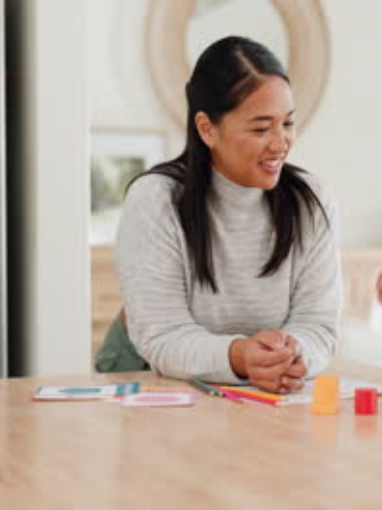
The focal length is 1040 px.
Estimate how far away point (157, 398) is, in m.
1.509
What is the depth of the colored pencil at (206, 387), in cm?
163.0
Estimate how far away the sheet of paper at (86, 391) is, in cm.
158.3
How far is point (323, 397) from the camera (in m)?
1.432
